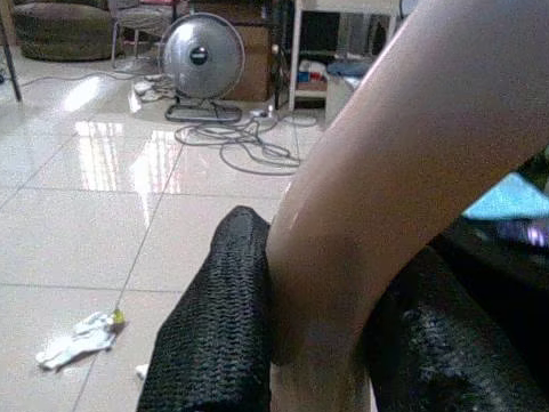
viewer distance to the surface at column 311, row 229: 2.7 inches
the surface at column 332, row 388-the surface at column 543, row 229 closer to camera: the surface at column 332, row 388
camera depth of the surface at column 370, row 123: 2.5 inches
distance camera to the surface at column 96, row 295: 45.9 inches
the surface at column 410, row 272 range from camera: 2.8 inches
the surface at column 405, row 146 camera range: 2.4 inches
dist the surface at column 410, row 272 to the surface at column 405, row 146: 0.8 inches
